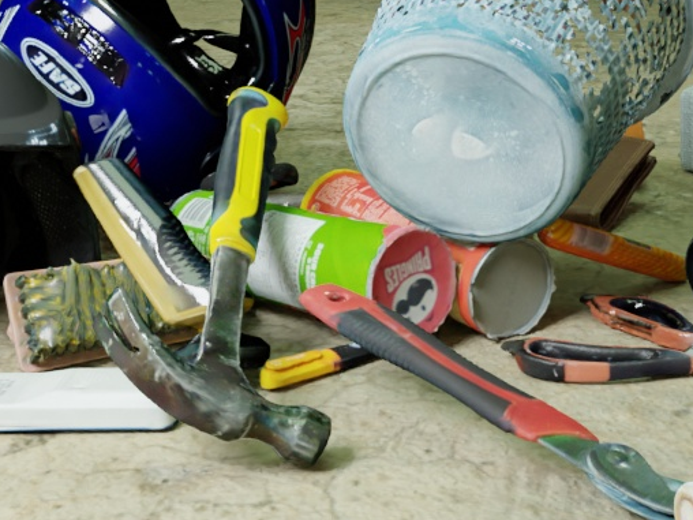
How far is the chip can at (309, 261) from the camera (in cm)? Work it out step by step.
Edges: (188, 236), (456, 283)
Physical size parallel to the image plane ≈ 18.2 cm
Size in the image = √((456 - 188)² + (283 - 236)²) = 272 px
Focal length ≈ 1250 px
Depth = focal length × physical size / size in the image = 1250 × 18.2 / 272 = 83.6 cm
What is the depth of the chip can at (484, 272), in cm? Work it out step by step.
Edges: (315, 178), (546, 309)
Physical size parallel to the image plane ≈ 18.4 cm
Size in the image = √((546 - 315)² + (309 - 178)²) = 266 px
Depth = focal length × physical size / size in the image = 1250 × 18.4 / 266 = 86.5 cm
